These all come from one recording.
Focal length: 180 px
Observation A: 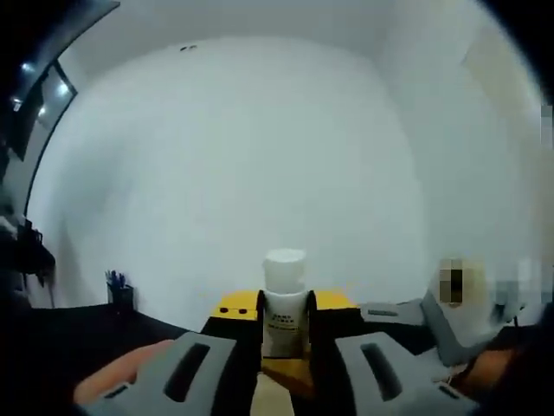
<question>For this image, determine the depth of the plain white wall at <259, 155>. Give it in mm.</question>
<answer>584 mm.</answer>
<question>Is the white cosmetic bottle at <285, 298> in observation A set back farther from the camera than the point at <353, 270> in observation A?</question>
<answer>No.</answer>
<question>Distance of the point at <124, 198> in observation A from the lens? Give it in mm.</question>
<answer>507 mm.</answer>
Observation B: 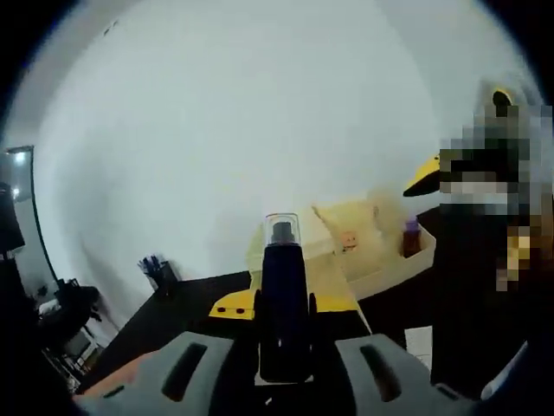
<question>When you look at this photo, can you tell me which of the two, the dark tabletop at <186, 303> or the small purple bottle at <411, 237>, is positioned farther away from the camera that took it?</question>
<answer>The dark tabletop.</answer>
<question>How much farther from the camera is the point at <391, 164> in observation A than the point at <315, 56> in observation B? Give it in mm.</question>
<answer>225 mm.</answer>
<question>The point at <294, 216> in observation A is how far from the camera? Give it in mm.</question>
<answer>534 mm.</answer>
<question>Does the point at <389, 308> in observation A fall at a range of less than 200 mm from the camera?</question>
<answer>Yes.</answer>
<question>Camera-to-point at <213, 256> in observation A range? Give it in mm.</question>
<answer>487 mm.</answer>
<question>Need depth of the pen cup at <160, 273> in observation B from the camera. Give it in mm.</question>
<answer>454 mm.</answer>
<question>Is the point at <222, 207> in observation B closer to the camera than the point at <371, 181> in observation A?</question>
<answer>Yes.</answer>
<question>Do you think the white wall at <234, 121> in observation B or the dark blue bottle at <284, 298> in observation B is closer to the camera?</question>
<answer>The dark blue bottle.</answer>
